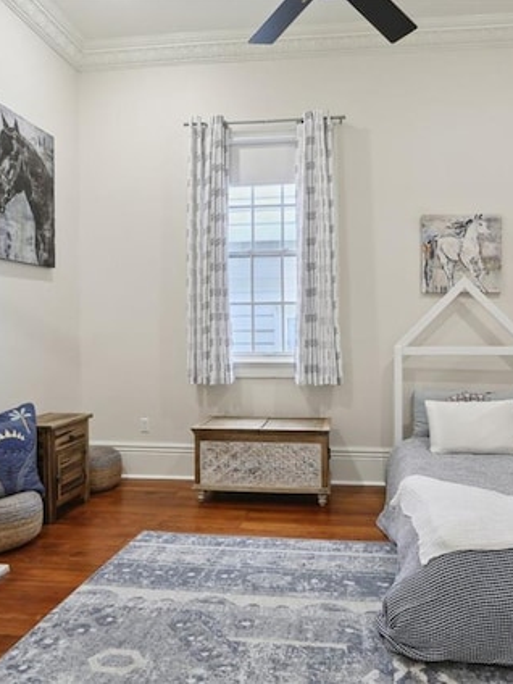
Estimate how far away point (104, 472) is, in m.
3.58
